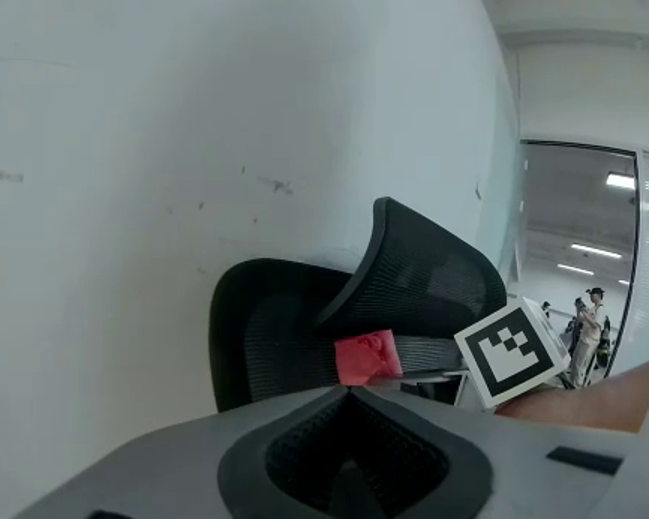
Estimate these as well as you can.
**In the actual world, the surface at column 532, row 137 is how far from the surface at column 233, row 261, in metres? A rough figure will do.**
Estimated: 2.21 m.

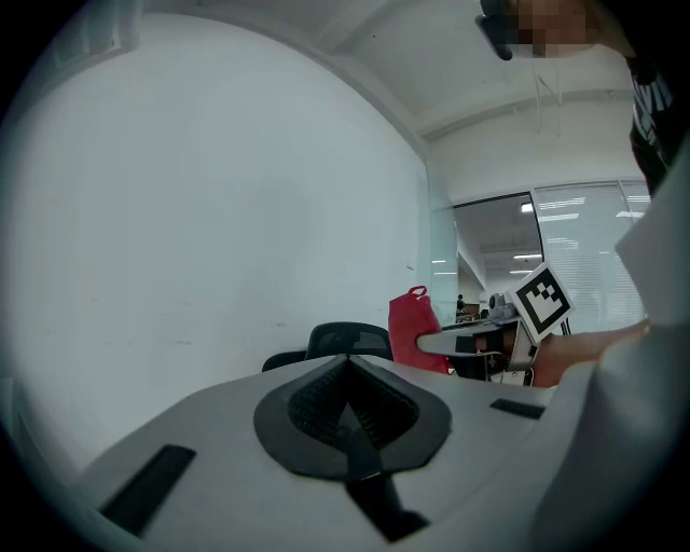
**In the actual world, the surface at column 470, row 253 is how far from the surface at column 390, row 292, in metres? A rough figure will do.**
Estimated: 3.73 m.

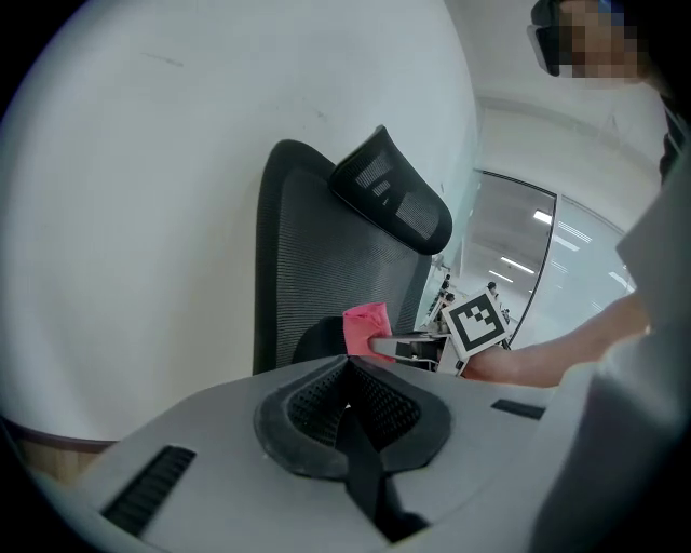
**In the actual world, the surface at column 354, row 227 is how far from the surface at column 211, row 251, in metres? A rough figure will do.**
Estimated: 0.26 m.

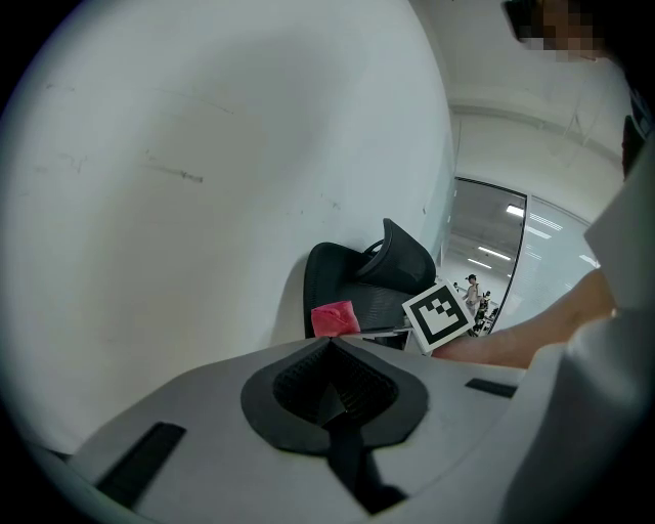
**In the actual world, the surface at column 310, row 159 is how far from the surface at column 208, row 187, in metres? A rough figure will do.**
Estimated: 0.19 m.

